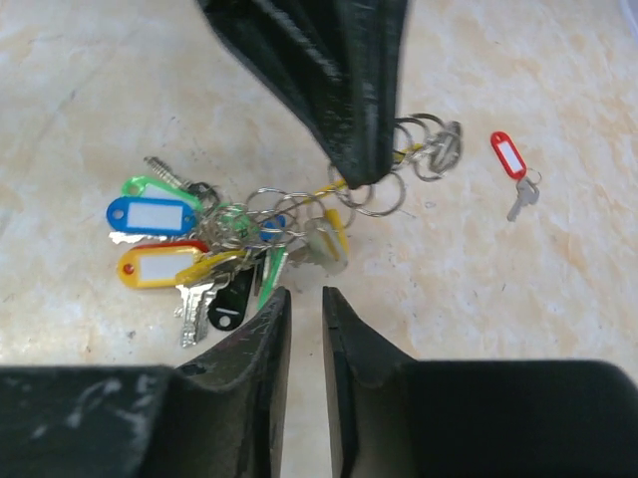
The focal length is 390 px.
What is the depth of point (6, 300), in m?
0.199
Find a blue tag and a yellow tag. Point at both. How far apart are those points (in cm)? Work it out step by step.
Blue tag: at (132, 214), depth ≈ 22.6 cm
Yellow tag: at (197, 271), depth ≈ 21.9 cm
Difference across the image ≈ 5.2 cm
Depth difference = 22.6 - 21.9 = 0.7 cm
Total distance = √(difference across the image² + depth difference²) = √(5.2² + 0.7²) = 5.2 cm
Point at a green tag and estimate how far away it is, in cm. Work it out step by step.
Position in the image: (143, 186)
Edges: (124, 183), (197, 198)
Size in the image = √((197 - 124)² + (198 - 183)²) = 75 px
Physical size ≈ 4.3 cm
Depth = focal length · physical size / size in the image = 390 · 4.3 / 75 = 22.4 cm
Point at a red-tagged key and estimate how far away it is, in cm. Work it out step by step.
Position in the image: (510, 158)
Edges: (495, 131), (521, 178)
Size in the image = √((521 - 495)² + (178 - 131)²) = 54 px
Physical size ≈ 4.8 cm
Depth = focal length · physical size / size in the image = 390 · 4.8 / 54 = 34.7 cm
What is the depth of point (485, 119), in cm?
36.0
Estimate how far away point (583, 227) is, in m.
0.369
